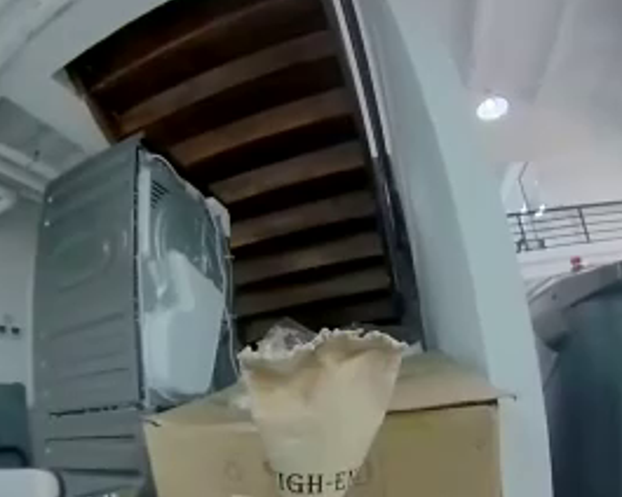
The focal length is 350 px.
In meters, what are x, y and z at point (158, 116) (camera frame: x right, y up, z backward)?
(-0.735, 0.673, -1.713)

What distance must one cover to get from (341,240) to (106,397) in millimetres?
1603

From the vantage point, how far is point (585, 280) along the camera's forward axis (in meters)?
0.67

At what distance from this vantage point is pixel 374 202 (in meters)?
1.95

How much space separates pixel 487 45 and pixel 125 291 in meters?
3.27

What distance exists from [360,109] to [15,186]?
6.778ft

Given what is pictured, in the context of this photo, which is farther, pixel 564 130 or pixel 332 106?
pixel 564 130

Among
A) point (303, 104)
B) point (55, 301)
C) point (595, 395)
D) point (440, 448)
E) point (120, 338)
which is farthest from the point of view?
point (303, 104)

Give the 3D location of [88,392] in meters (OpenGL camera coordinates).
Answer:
(-0.636, -0.371, -0.848)

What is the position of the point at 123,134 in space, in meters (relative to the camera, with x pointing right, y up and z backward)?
(-0.944, 0.616, -1.754)

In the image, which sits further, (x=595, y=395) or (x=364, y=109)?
(x=364, y=109)

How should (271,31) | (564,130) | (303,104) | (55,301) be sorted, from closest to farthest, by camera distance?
(55,301), (271,31), (303,104), (564,130)

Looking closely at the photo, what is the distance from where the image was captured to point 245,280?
2.29 meters

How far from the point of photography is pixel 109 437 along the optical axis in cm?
78.3

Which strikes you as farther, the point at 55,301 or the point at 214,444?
the point at 55,301

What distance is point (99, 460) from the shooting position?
76.7cm

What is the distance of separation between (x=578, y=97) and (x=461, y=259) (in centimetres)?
354.3

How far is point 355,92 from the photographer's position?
1.60 metres

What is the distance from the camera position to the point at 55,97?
5.060 feet

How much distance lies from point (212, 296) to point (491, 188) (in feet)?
2.95

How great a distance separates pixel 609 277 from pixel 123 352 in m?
1.18

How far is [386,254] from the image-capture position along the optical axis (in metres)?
2.09

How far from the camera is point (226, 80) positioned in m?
1.65
